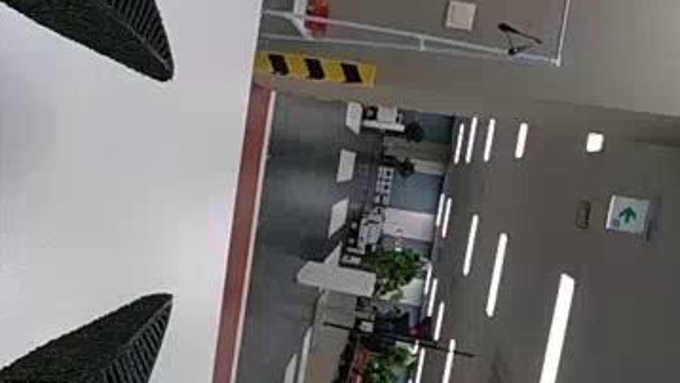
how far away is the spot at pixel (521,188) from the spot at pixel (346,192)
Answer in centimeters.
320
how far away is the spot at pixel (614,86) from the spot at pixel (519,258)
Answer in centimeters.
391
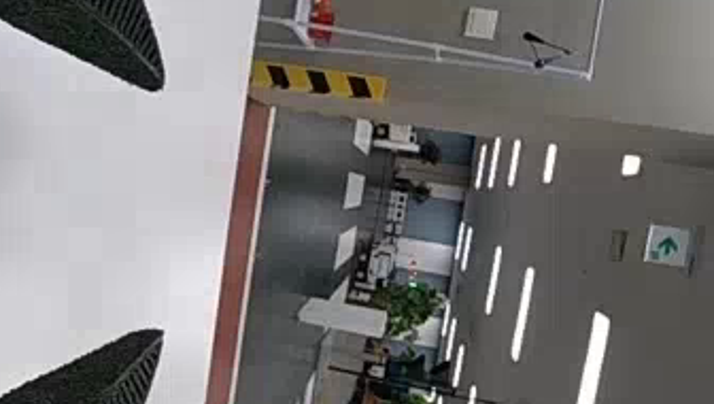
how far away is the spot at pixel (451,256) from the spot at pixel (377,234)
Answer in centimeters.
294
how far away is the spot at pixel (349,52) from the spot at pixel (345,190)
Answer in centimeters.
459
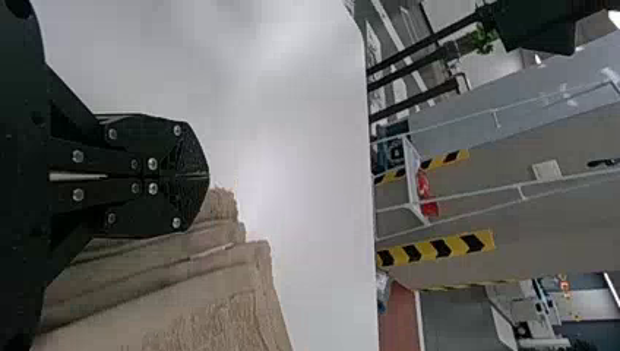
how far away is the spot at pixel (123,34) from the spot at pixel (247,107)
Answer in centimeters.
12
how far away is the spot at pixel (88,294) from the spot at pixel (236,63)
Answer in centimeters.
25
